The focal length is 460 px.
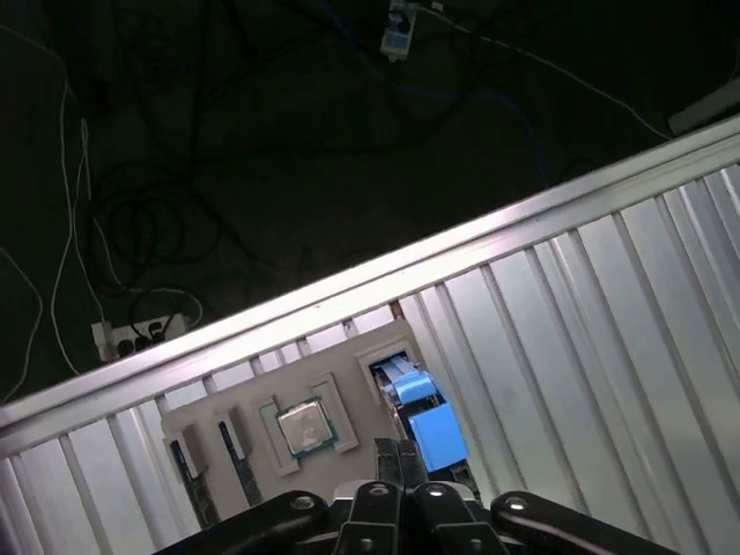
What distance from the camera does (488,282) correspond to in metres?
0.37

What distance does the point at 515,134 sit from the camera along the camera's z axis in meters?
1.23

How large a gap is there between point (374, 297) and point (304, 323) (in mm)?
59

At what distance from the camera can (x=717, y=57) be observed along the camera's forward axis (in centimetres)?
126.5

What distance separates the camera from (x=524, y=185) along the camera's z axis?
122.4 cm

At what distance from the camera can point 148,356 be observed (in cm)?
35.7

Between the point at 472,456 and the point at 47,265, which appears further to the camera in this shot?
the point at 47,265

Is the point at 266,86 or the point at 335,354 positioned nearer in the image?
the point at 335,354

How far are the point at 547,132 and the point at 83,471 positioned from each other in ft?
4.13

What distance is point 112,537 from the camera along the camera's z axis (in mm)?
349

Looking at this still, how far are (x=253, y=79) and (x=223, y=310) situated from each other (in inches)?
24.17

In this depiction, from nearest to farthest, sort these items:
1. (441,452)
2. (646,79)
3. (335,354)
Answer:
(441,452)
(335,354)
(646,79)

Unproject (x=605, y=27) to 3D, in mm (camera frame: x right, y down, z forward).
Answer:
(654, -713, 1257)

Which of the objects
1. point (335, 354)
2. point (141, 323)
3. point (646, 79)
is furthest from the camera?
point (646, 79)

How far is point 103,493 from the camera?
350 mm

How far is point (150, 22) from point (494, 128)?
0.96 meters

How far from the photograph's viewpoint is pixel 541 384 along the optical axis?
1.205ft

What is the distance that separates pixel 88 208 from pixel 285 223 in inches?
20.40

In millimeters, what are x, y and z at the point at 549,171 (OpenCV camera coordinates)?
(485, -302, 1229)

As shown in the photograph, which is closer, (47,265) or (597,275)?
(597,275)

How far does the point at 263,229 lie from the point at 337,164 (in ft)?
0.85

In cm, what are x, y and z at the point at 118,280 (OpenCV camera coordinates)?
(-65.4, -0.9, 118.0)

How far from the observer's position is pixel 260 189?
119.5cm
